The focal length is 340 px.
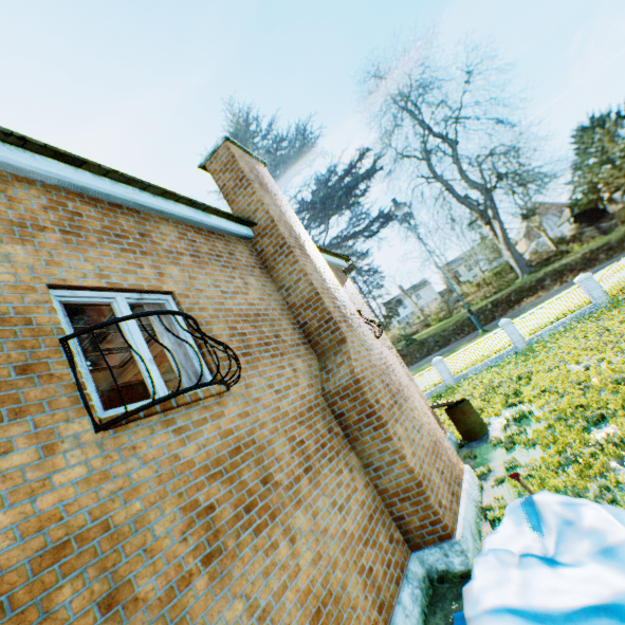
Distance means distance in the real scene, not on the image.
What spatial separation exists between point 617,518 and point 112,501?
17.2 ft

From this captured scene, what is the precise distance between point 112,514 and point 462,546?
224 inches

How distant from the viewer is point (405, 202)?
75960mm

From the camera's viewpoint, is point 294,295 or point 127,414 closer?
point 127,414

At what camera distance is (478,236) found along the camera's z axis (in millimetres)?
72017

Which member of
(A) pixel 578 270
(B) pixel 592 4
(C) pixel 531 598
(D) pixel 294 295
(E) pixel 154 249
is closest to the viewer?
(C) pixel 531 598

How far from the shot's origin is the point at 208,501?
3.85 m

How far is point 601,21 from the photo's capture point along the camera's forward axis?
48287 mm

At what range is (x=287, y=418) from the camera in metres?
5.82

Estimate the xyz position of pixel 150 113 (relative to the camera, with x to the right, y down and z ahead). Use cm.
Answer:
(-3151, -3858, 6696)

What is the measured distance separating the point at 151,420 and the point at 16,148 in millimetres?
3896

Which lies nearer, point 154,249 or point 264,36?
point 154,249

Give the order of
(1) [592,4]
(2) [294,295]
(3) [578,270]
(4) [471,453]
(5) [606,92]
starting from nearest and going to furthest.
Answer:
(2) [294,295], (4) [471,453], (1) [592,4], (5) [606,92], (3) [578,270]

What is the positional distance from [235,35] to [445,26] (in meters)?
35.9

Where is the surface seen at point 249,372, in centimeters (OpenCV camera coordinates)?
(-109, 104, 577)

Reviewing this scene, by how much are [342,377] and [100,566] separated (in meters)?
4.91

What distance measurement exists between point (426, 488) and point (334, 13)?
247 ft

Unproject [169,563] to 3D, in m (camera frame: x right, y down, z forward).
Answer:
(-1.36, 2.40, 3.15)

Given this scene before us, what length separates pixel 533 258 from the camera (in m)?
67.5

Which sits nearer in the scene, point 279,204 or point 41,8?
point 279,204

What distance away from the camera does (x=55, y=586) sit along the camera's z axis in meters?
2.52

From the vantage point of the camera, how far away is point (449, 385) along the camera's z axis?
2362cm

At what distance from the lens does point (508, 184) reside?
6554cm
